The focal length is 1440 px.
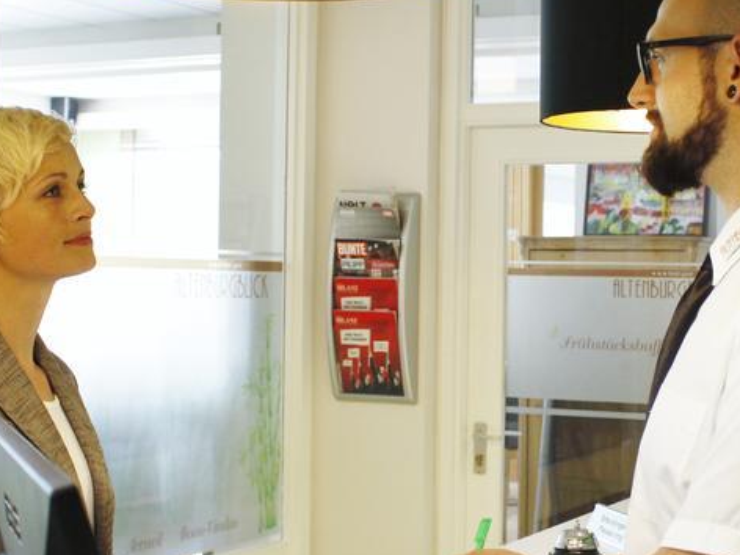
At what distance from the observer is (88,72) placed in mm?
4367

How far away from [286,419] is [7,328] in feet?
10.0

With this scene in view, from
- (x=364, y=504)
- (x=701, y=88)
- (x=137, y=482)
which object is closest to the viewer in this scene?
(x=701, y=88)

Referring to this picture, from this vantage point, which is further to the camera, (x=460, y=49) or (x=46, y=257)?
(x=460, y=49)

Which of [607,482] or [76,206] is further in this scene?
[607,482]

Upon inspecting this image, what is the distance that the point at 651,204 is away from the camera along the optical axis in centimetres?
503

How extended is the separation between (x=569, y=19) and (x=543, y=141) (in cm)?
232

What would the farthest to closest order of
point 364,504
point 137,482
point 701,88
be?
point 364,504 > point 137,482 > point 701,88

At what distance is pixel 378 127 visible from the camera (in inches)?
214

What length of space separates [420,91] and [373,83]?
0.20 m

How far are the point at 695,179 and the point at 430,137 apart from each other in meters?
3.45

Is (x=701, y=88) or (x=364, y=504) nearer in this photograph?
(x=701, y=88)

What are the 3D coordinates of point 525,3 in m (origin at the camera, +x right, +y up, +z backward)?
(0.58, 1.02, -5.37)

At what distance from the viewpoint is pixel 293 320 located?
5.44m

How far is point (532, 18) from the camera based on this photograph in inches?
210

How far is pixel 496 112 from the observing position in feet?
17.4

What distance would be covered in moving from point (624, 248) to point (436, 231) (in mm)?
734

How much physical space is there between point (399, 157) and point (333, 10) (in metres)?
0.64

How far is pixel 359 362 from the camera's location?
5394 millimetres

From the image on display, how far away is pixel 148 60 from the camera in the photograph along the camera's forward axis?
15.5 ft

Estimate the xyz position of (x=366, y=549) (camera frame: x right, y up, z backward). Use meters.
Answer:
(-0.01, -1.03, -5.48)

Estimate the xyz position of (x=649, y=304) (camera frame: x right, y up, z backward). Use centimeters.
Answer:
(99, -10, -506)

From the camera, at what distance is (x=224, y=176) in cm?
505
